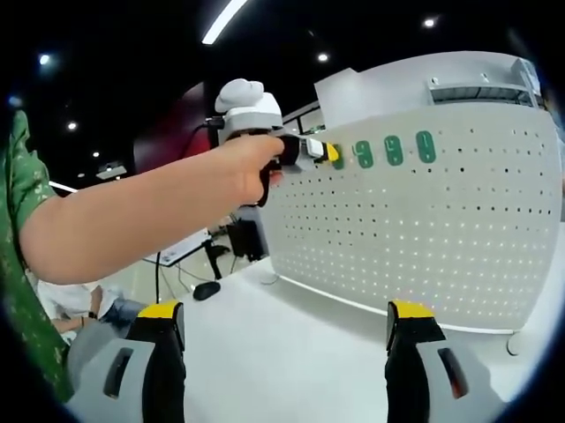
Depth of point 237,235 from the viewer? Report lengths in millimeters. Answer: about 2693 millimeters
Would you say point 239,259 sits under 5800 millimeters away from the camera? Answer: yes
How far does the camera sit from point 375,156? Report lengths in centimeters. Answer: about 25.3 centimeters
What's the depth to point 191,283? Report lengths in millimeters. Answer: about 2219 millimeters
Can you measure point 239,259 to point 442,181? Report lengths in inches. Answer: about 113.5 inches
